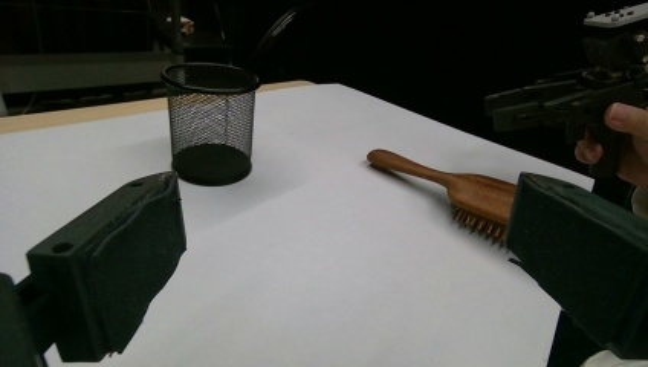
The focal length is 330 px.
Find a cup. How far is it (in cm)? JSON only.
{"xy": [210, 121], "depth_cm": 29.3}
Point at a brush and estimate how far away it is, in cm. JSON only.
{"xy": [459, 187], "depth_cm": 34.6}
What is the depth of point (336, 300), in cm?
23.7
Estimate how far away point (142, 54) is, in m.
1.687
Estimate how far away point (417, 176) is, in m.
0.382
